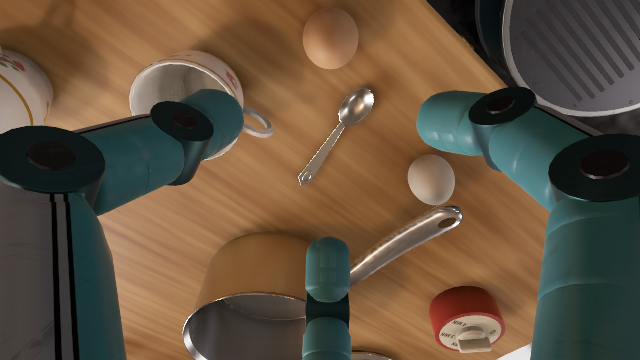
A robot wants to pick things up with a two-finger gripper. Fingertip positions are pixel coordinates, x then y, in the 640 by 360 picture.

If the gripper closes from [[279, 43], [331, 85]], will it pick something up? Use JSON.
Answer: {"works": false, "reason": "slips"}

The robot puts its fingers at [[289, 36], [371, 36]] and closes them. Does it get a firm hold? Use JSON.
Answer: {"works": true}

